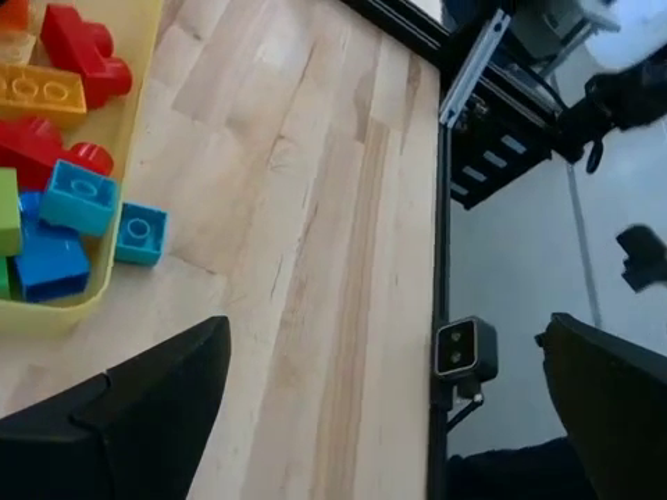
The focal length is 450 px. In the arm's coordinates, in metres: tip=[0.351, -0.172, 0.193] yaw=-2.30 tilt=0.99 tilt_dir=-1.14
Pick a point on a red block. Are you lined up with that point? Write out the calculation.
Red block: pixel (22, 146)
Going straight down, the gripper lands at: (178, 438)
Error right in the image ≈ -0.120 m
Error up in the image ≈ 0.140 m
Image right, in the arm's axes = (cos(yaw), sin(yaw)) = (cos(-2.30), sin(-2.30)) = (-0.666, -0.746)
Image up, in the arm's axes = (-sin(yaw), cos(yaw)) = (0.746, -0.666)
Move = error right × image right + error up × image up = -0.120 × (-0.666, -0.746) + 0.140 × (0.746, -0.666) = (0.184, -0.004) m
Target = tip + move = (0.351, -0.172) + (0.184, -0.004) = (0.535, -0.176) m
Distance to move = √(0.184² + (-0.004)²) = 0.184 m
Lined up (within 0.02 m)? 0.184 ≥ 0.02, so no
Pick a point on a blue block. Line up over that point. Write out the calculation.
Blue block: pixel (78, 206)
Going straight down, the gripper lands at: (178, 438)
Error right in the image ≈ -0.083 m
Error up in the image ≈ 0.103 m
Image right, in the arm's axes = (cos(yaw), sin(yaw)) = (cos(-2.30), sin(-2.30)) = (-0.666, -0.746)
Image up, in the arm's axes = (-sin(yaw), cos(yaw)) = (0.746, -0.666)
Move = error right × image right + error up × image up = -0.083 × (-0.666, -0.746) + 0.103 × (0.746, -0.666) = (0.132, -0.007) m
Target = tip + move = (0.351, -0.172) + (0.132, -0.007) = (0.483, -0.179) m
Distance to move = √(0.132² + (-0.007)²) = 0.132 m
Lined up already (within 0.02 m)? 0.132 ≥ 0.02, so no
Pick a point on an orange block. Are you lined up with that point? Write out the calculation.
Orange block: pixel (7, 90)
Going straight down, the gripper lands at: (178, 438)
Error right in the image ≈ -0.142 m
Error up in the image ≈ 0.186 m
Image right, in the arm's axes = (cos(yaw), sin(yaw)) = (cos(-2.30), sin(-2.30)) = (-0.666, -0.746)
Image up, in the arm's axes = (-sin(yaw), cos(yaw)) = (0.746, -0.666)
Move = error right × image right + error up × image up = -0.142 × (-0.666, -0.746) + 0.186 × (0.746, -0.666) = (0.233, -0.018) m
Target = tip + move = (0.351, -0.172) + (0.233, -0.018) = (0.584, -0.190) m
Distance to move = √(0.233² + (-0.018)²) = 0.234 m
Lined up (within 0.02 m)? 0.234 ≥ 0.02, so no
